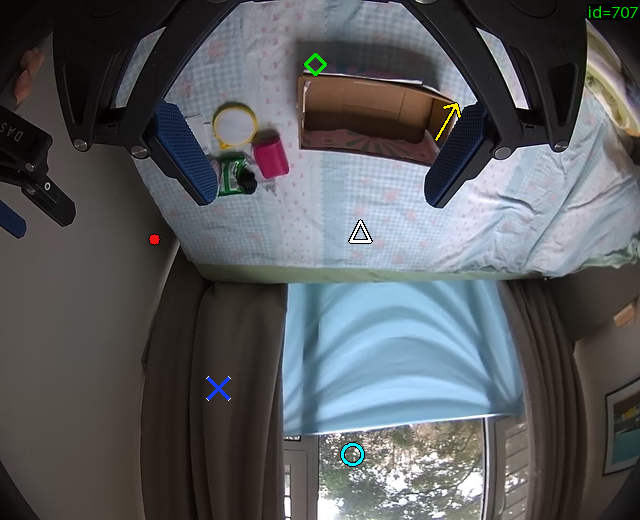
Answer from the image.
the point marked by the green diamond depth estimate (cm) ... 37.2
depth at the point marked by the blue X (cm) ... 74.8
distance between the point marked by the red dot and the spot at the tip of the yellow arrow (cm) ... 111.7
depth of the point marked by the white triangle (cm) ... 79.7
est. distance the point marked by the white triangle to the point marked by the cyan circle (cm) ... 91.9
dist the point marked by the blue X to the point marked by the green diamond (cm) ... 98.0
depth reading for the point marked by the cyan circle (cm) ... 85.2
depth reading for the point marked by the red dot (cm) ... 86.3
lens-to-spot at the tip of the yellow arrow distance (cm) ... 34.5
